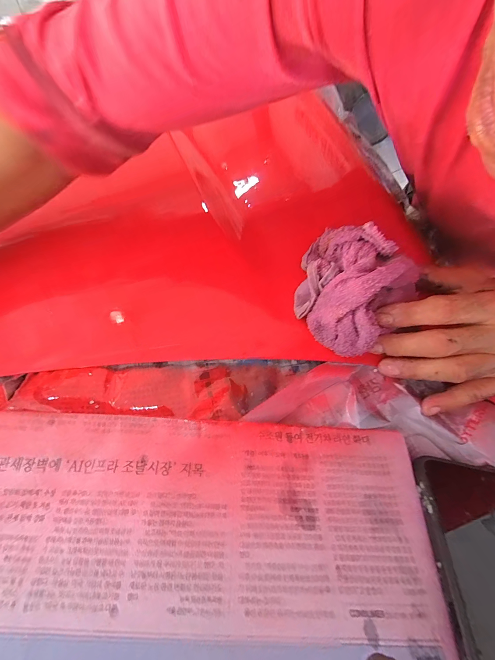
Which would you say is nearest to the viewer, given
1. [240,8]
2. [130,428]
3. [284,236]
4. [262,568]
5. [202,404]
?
[240,8]

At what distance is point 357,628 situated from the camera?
163 mm

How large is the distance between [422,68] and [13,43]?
0.263m

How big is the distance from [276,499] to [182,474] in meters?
0.070

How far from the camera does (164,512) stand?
0.627 feet

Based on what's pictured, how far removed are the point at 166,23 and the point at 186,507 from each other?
0.302 m

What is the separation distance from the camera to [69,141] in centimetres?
22.0

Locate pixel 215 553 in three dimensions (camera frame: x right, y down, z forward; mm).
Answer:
(-20, 142, 180)

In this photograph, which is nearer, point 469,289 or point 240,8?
point 240,8

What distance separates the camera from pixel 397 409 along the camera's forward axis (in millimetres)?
249

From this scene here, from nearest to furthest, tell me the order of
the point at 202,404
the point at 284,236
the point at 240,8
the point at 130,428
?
the point at 240,8
the point at 130,428
the point at 202,404
the point at 284,236

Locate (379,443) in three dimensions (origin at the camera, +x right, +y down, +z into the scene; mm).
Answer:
(108, 93, 234)

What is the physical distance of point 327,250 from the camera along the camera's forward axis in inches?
11.12

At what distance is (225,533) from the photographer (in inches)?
7.38

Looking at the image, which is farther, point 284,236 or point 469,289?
point 284,236

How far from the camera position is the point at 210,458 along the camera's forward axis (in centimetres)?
21.5

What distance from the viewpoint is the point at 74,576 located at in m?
0.174

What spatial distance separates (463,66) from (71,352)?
0.355 meters

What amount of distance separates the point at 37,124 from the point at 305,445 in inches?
12.45

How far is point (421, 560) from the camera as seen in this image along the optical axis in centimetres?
18.7

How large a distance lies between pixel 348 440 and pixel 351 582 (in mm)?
89

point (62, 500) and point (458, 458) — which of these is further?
point (458, 458)

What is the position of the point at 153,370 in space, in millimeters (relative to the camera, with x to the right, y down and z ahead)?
(-88, 37, 265)
